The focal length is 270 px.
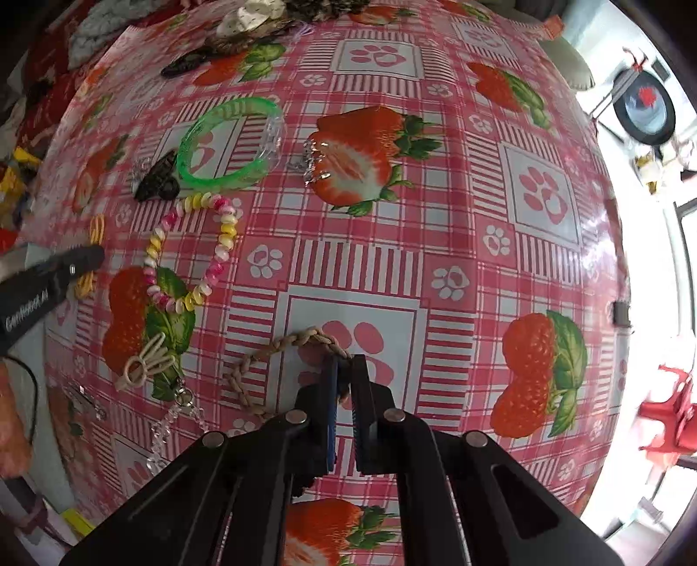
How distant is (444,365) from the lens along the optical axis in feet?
0.417

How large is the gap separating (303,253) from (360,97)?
12.4 cm

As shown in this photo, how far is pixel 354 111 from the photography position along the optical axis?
0.491 ft

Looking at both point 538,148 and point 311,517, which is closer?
point 311,517

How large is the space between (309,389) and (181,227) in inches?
4.98

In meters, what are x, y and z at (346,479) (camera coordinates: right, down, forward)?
(0.003, 0.098, 0.120)

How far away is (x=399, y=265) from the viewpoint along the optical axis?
135 mm

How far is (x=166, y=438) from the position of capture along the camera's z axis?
0.125 meters

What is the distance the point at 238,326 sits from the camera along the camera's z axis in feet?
0.437

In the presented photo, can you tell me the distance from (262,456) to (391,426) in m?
0.039

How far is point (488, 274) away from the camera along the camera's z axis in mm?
132

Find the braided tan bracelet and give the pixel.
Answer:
[279, 348]

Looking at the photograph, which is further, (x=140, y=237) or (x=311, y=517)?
(x=140, y=237)

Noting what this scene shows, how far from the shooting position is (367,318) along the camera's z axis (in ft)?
0.432

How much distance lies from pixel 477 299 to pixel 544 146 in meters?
0.156

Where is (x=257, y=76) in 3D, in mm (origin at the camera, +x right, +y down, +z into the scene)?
(-70, -185, 160)

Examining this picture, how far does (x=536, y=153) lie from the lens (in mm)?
144
